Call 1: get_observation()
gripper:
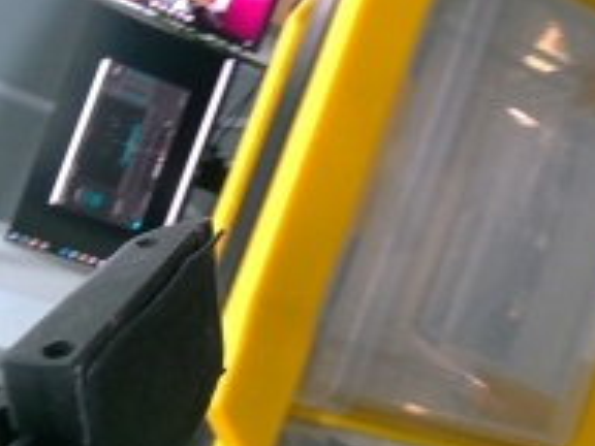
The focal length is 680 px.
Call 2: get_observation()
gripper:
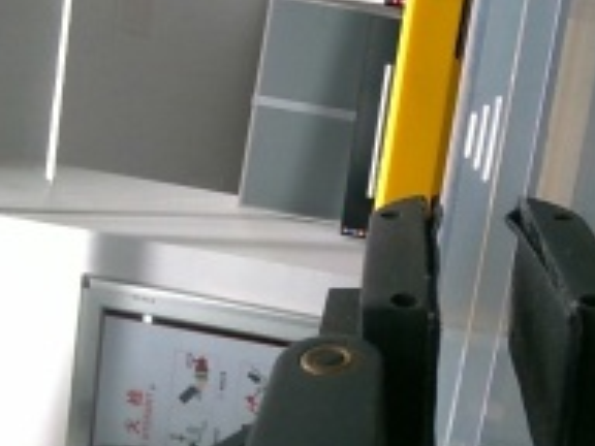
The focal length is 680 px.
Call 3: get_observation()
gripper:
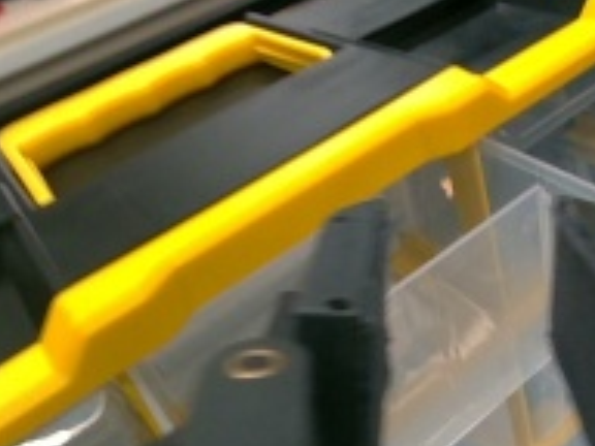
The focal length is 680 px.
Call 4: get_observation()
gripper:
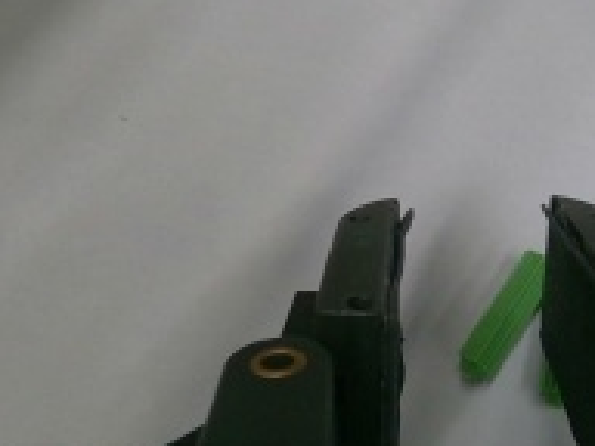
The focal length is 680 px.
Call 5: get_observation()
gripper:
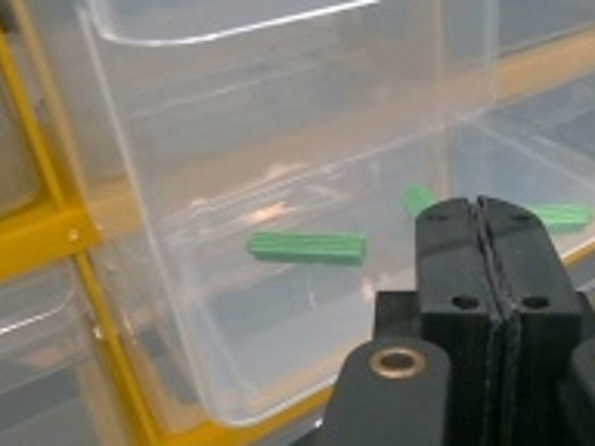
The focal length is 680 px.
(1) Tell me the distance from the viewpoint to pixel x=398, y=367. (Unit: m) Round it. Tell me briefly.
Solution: I'd say 0.07 metres.
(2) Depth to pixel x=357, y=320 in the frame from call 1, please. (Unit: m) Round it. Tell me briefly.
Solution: Depth: 0.15 metres.
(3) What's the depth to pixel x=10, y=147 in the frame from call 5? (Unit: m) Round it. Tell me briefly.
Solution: Around 0.17 metres.
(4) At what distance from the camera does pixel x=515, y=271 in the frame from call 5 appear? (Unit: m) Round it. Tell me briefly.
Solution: 0.09 metres.
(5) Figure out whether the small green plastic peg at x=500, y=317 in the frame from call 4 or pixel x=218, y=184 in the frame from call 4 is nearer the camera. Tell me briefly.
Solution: The small green plastic peg at x=500, y=317 in the frame from call 4.
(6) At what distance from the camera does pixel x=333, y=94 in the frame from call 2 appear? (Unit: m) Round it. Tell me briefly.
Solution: Its depth is about 2.06 metres.
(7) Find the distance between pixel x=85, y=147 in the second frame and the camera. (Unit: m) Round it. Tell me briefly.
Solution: I'd say 2.69 metres.
